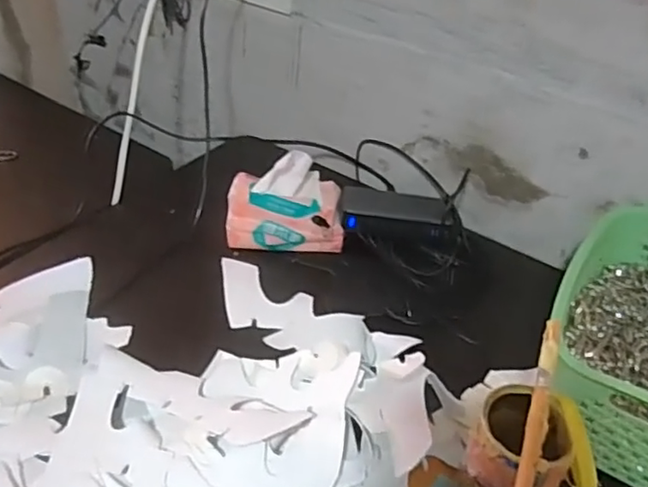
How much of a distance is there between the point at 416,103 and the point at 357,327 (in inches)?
11.93

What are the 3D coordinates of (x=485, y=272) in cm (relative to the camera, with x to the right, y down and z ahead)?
(18.4, 3.3, 69.9)

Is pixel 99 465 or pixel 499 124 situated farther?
pixel 499 124

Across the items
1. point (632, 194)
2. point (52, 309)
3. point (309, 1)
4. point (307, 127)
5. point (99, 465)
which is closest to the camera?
point (99, 465)

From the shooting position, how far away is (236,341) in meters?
0.596

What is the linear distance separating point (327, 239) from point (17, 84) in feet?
2.376

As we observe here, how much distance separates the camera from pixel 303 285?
0.675 meters

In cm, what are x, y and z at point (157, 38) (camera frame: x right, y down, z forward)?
(-25.3, -31.1, 92.9)

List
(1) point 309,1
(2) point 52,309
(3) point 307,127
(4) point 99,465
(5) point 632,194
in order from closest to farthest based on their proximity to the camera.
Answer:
(4) point 99,465 < (2) point 52,309 < (5) point 632,194 < (1) point 309,1 < (3) point 307,127

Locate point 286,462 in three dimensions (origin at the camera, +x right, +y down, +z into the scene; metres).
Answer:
(-0.029, 0.169, 0.474)

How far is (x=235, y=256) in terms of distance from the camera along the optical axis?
69.9 cm

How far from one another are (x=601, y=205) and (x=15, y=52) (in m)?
0.951

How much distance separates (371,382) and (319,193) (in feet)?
0.935

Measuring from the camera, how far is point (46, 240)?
719 millimetres

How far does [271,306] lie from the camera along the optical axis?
0.645 metres

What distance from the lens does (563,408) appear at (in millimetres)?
412

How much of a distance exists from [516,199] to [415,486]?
1.205 ft

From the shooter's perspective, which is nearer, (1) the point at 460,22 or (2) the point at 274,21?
(1) the point at 460,22

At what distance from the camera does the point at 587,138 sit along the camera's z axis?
2.081 ft

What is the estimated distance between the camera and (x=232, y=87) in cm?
88.8

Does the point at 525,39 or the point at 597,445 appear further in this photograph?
the point at 525,39

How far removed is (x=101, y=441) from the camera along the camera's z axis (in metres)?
0.486

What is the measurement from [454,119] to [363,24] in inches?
6.17
